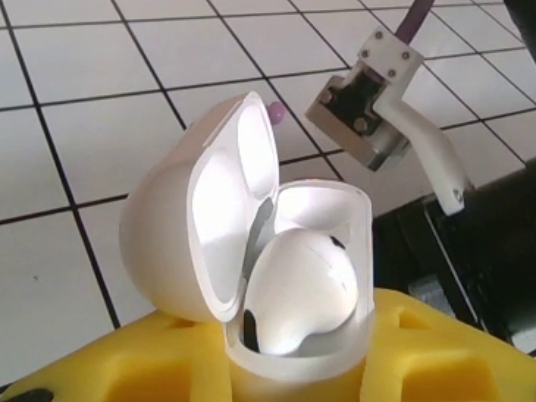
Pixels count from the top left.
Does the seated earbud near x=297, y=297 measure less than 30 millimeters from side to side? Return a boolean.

True

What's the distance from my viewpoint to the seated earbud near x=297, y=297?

0.077 meters

